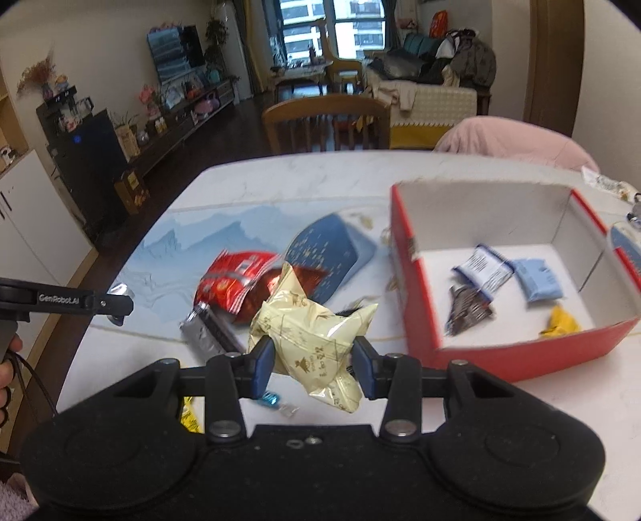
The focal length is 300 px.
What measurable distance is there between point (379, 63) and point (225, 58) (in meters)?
2.787

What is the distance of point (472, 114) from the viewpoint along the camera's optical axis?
156.8 centimetres

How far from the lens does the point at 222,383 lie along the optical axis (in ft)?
0.254

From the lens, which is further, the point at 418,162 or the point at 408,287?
the point at 418,162

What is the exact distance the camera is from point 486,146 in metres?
0.675

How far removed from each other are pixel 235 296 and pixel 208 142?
3.126 metres

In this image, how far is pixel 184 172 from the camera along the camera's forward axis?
242.9 cm

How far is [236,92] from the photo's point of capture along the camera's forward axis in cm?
387.2

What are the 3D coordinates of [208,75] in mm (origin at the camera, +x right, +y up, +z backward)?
(-1522, 2837, -3388)

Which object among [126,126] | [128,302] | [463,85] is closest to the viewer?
[128,302]

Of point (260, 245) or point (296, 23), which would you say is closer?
point (260, 245)

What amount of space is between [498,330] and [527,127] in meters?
0.680

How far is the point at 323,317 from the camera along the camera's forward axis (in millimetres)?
147

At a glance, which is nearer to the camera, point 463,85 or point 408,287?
point 408,287

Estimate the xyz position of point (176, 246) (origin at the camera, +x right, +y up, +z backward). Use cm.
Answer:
(-23.9, 4.8, -47.9)

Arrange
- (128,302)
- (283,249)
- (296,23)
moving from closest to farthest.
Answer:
(128,302) < (283,249) < (296,23)

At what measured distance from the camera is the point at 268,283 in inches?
12.30

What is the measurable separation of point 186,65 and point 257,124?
147.2 cm

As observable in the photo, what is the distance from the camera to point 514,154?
63.2 cm

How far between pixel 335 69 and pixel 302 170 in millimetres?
4063

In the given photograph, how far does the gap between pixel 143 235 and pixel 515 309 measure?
6.949 feet

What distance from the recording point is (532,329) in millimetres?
280

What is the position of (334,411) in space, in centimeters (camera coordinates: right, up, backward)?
(2.0, -13.2, -26.7)
